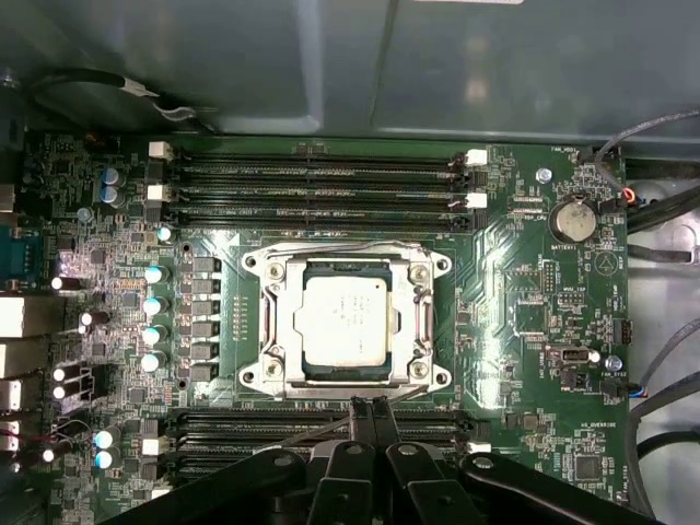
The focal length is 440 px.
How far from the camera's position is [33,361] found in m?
0.200

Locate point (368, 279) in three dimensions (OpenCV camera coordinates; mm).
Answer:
(10, 4, 209)

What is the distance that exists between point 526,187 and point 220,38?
0.160m

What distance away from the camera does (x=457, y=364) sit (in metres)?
0.217

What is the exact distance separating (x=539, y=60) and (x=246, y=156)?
0.445 ft

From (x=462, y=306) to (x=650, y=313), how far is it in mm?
112

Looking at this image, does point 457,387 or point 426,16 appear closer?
point 426,16

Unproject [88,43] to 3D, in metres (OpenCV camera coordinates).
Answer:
(-0.090, -0.079, 0.148)

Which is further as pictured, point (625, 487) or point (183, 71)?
point (625, 487)

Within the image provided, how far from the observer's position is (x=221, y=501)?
89 mm

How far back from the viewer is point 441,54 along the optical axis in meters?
0.146

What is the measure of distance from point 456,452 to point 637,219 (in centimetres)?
15.7

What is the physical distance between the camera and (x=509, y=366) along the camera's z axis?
218mm

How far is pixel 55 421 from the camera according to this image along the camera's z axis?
21.0 cm

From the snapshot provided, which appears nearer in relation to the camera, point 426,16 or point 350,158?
point 426,16

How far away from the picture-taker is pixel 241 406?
21.3 centimetres

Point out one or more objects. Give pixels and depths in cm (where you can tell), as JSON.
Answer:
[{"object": "metal-framed socket", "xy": [347, 317], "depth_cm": 20.9}, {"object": "coin battery", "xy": [571, 219], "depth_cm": 21.6}, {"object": "thin wire lever", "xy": [329, 424]}, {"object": "green motherboard", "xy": [525, 317], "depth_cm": 21.9}]

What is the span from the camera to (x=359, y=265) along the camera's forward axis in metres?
0.215
